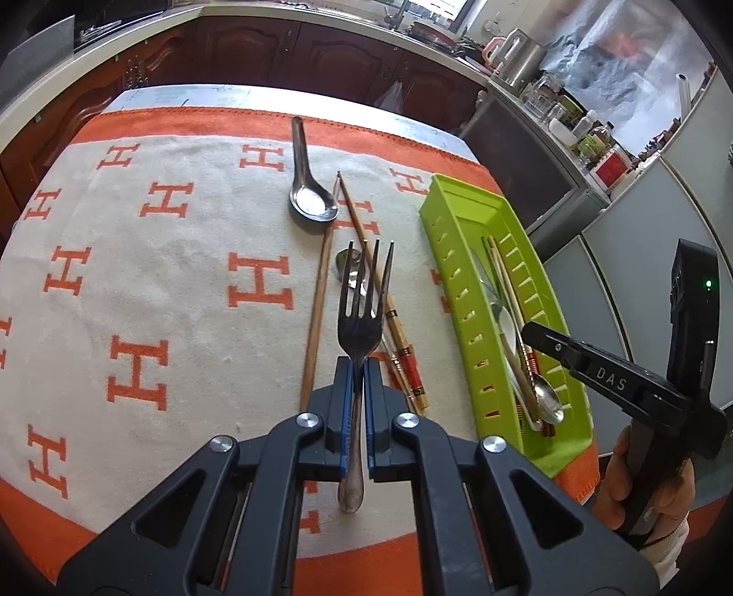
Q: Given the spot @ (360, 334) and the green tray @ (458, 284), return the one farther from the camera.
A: The green tray.
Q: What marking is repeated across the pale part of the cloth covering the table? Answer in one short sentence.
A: It has a repeated orange letter H.
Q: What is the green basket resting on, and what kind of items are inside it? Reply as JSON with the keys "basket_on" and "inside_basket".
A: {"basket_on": "tablecloth", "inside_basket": "cutlery"}
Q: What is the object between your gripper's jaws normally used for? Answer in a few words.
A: Picking up and eating food
